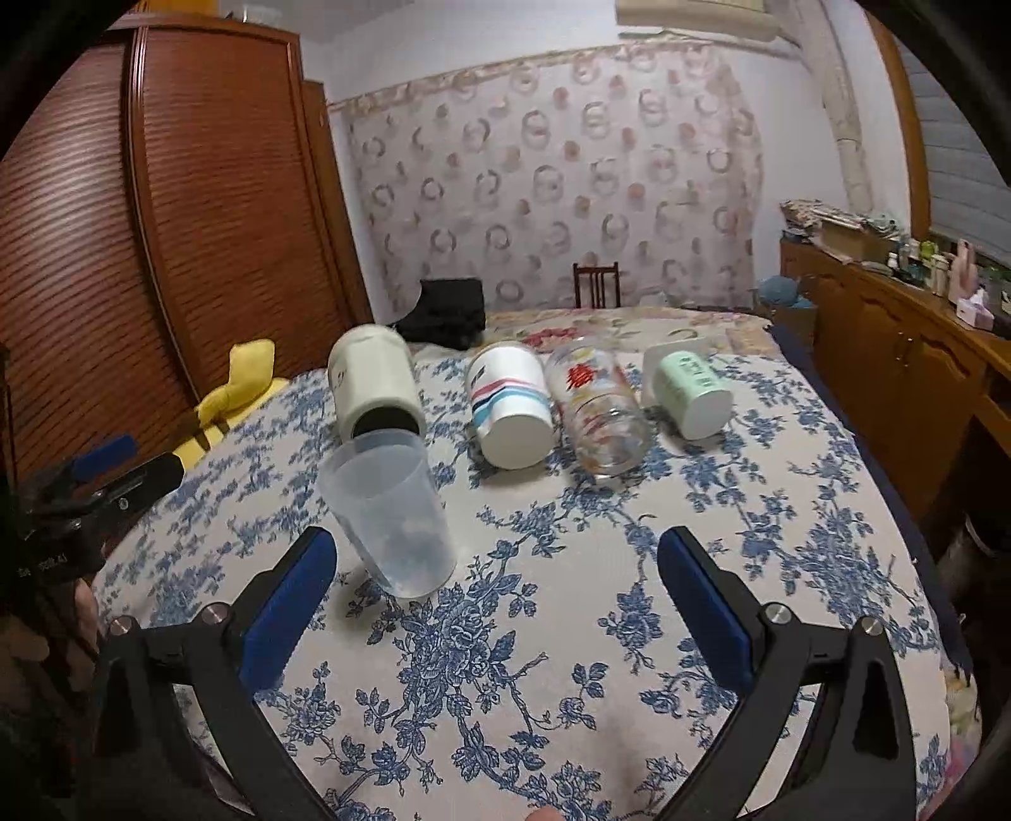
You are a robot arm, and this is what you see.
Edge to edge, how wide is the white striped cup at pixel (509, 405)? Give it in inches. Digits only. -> 2.3
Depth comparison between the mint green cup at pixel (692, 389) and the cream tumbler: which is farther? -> cream tumbler
